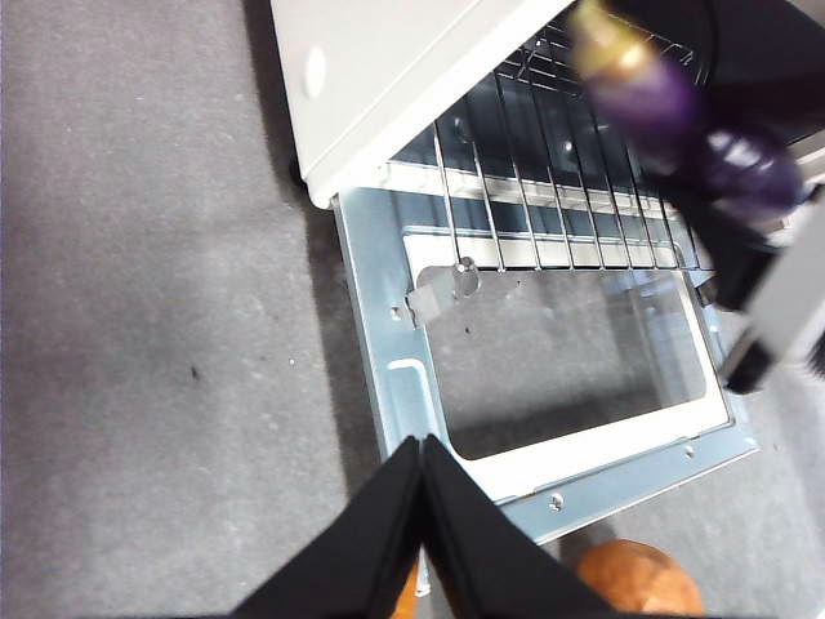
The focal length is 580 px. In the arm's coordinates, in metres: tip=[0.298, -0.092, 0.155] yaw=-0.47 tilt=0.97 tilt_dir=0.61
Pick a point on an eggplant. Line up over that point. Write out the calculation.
Eggplant: at (670, 108)
Where the gripper would land: (227, 520)
Offset right in the picture ≈ 0.131 m
Offset up in the picture ≈ 0.166 m
Picture right, in the arm's axes = (cos(yaw), sin(yaw)) = (cos(-0.47), sin(-0.47)) = (0.892, -0.453)
Picture up, in the arm's axes = (-sin(yaw), cos(yaw)) = (0.453, 0.892)
Move = offset right × picture right + offset up × picture up = 0.131 × (0.892, -0.453) + 0.166 × (0.453, 0.892) = (0.192, 0.089) m
Target = tip + move = (0.298, -0.092) + (0.192, 0.089) = (0.490, -0.003) m
Distance to move = √(0.192² + 0.089²) = 0.212 m
Lined up before the move (within 0.02 m)? 0.212 ≥ 0.02, so no
